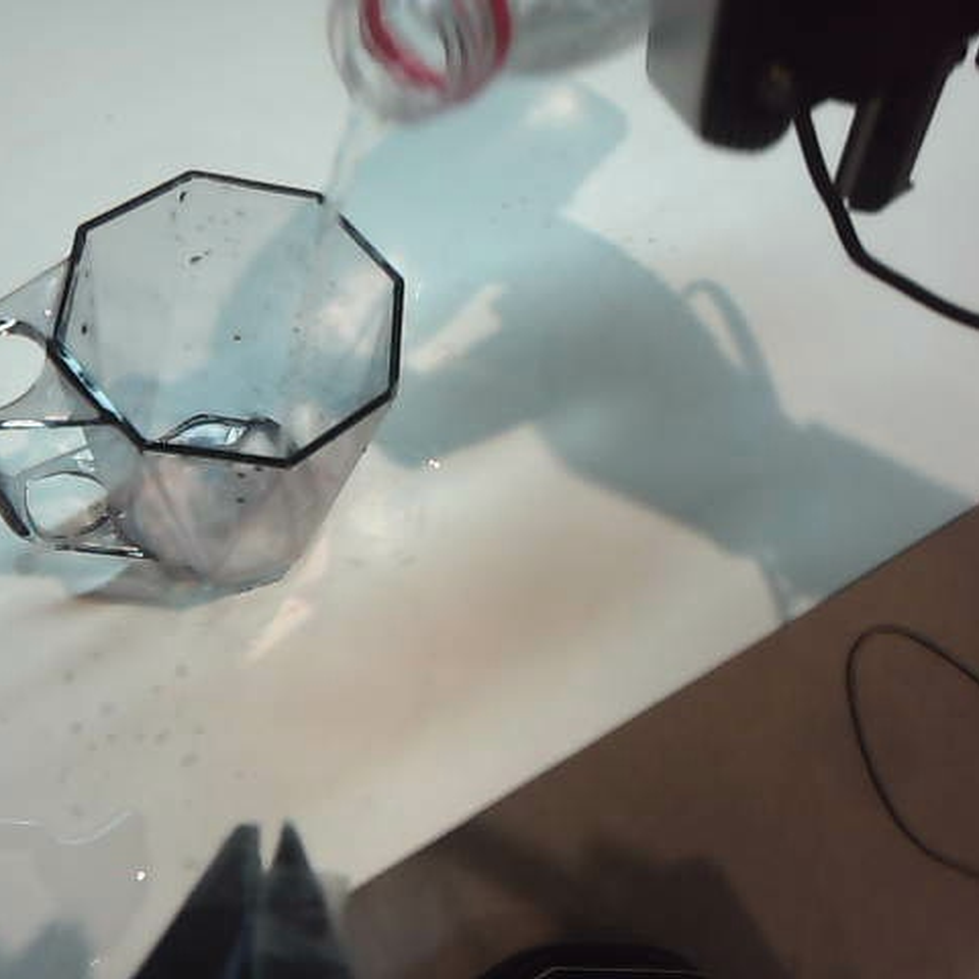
The axial distance from the jaws to the faceted grey-tinted mug is 21 cm.
Seen from the wrist camera, the faceted grey-tinted mug is offset from the fingertips by 5 cm to the left.
